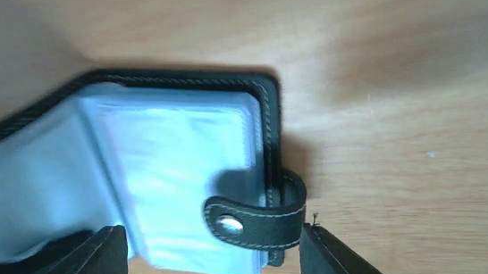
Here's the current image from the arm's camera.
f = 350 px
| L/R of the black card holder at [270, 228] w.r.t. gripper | Right |
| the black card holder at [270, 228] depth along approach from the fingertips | 0.022m |
